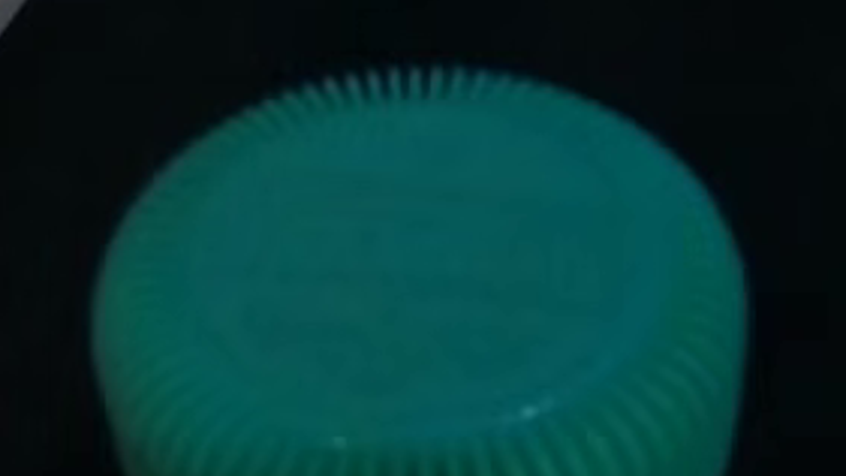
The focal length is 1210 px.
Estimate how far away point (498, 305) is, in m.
0.06
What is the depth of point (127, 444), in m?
0.07
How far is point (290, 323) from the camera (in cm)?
6.3
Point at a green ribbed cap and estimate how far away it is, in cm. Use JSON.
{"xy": [423, 332], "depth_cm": 6.1}
